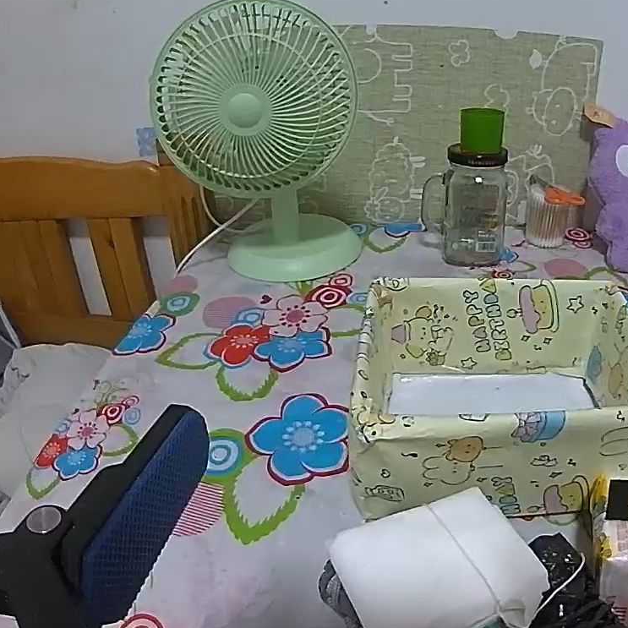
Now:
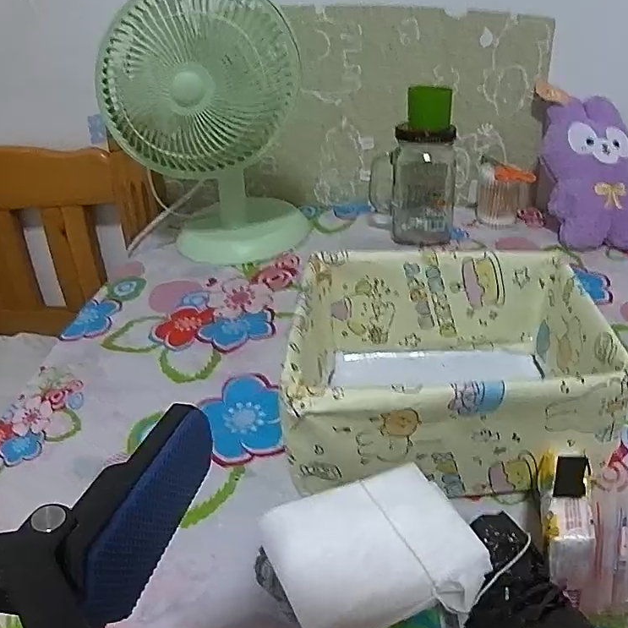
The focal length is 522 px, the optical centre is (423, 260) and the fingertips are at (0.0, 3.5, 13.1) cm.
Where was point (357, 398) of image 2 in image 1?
[427, 427]
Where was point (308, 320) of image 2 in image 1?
[373, 347]
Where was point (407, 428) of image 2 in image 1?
[471, 453]
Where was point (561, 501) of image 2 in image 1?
[613, 524]
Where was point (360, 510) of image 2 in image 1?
[430, 533]
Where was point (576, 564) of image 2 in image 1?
[624, 583]
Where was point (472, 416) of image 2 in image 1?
[533, 443]
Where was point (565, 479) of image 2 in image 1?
[617, 502]
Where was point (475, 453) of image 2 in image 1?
[532, 477]
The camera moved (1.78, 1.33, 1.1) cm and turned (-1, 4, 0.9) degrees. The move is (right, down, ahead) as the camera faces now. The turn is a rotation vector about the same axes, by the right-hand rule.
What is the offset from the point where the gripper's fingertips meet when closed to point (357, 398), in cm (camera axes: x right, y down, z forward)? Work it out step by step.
In image 1: (427, 427)
Lens distortion: too large to triangulate
Estimated depth ≈ 24.8 cm
Right of the camera ≈ -3.2 cm
Down from the camera ≈ 6.8 cm
Offset = (right, down, depth) − fingertips = (-3.2, 6.8, 24.8) − (0.0, 3.5, 13.1) = (-3.2, 3.3, 11.7) cm
Would closing now pinch that exact spot? no
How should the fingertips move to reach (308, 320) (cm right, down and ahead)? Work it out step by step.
In image 1: (373, 347)
Lens distortion: too large to triangulate
Estimated depth ≈ 32.3 cm
Right of the camera ≈ -7.3 cm
Down from the camera ≈ 3.8 cm
Offset = (right, down, depth) − fingertips = (-7.3, 3.8, 32.3) − (0.0, 3.5, 13.1) = (-7.3, 0.3, 19.2) cm
Would closing now pinch that exact spot? no
